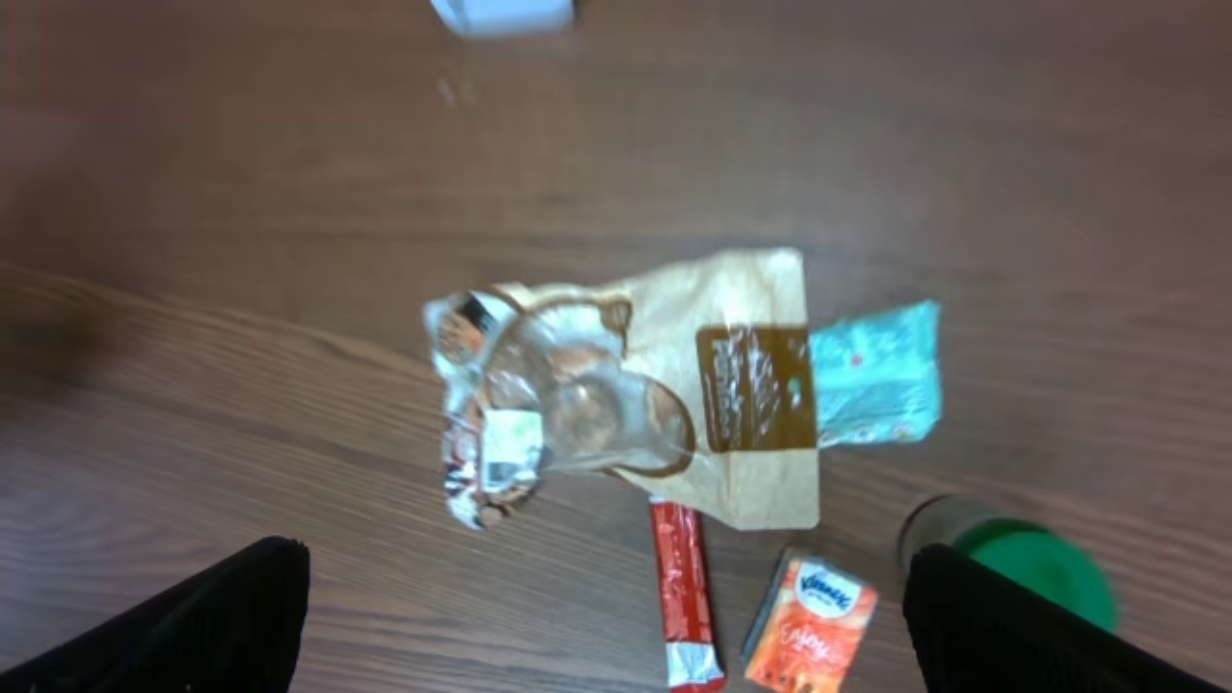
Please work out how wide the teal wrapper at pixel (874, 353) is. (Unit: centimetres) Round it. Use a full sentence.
A gripper closing on the teal wrapper at pixel (874, 353) needs an opening of about 6 cm.
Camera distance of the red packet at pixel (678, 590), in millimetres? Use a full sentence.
Measured from the camera, the red packet at pixel (678, 590) is 367 mm away.
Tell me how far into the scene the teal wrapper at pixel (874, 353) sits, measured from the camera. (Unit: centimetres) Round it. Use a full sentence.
Relative to the camera, the teal wrapper at pixel (874, 353) sits at a depth of 34 cm.
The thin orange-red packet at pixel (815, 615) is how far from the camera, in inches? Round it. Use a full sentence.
The distance from the camera to the thin orange-red packet at pixel (815, 615) is 13 in.
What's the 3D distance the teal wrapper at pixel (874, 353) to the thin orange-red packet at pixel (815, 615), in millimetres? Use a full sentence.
Taking depth into account, the teal wrapper at pixel (874, 353) and the thin orange-red packet at pixel (815, 615) are 148 mm apart.
